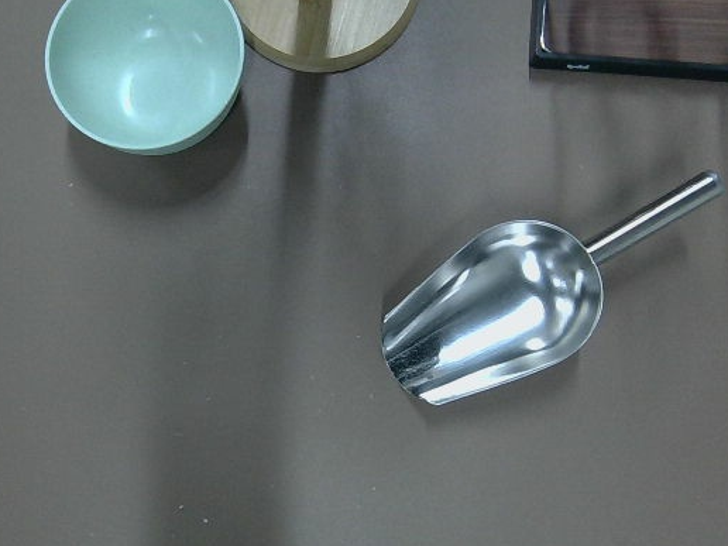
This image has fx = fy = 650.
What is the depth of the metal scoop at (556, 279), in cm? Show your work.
Physical span ≈ 8.7 cm
Endpoints: (533, 221), (583, 345)
Span in the image = √((583 − 533)² + (345 − 221)²) = 134 px
Distance = focal length × physical span / span in the image = 650 × 8.7 / 134 = 42.2 cm
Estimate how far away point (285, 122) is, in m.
0.485
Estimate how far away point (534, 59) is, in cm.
47.8
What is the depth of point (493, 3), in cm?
49.3
